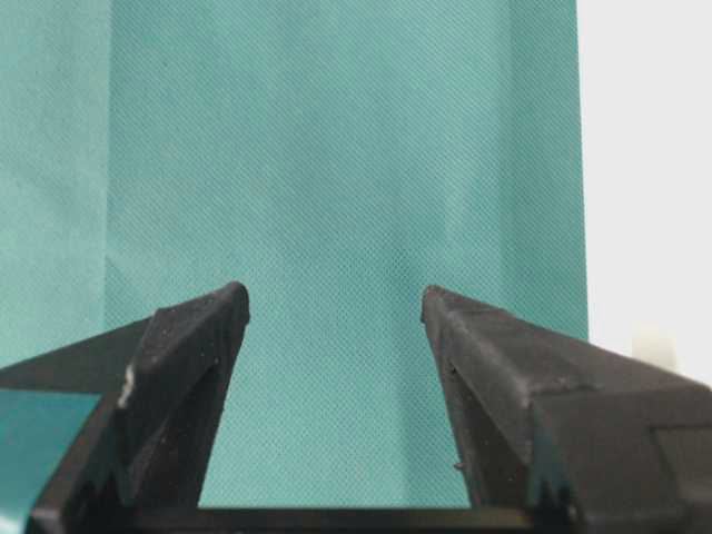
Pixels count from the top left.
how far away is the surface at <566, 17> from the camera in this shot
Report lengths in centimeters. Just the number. 25.0
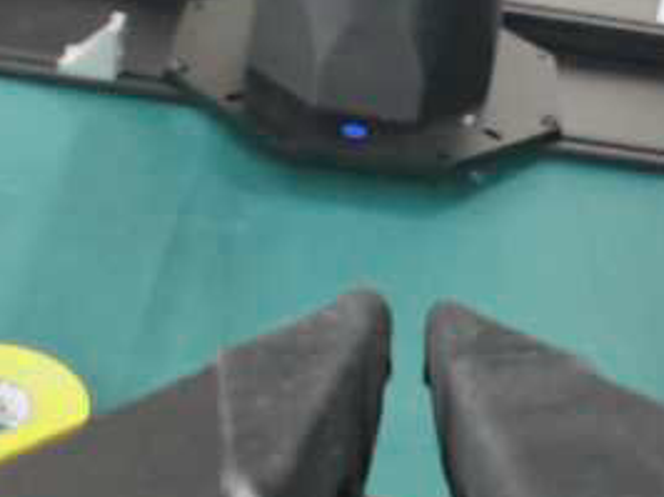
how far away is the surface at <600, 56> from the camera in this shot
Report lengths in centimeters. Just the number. 101.9
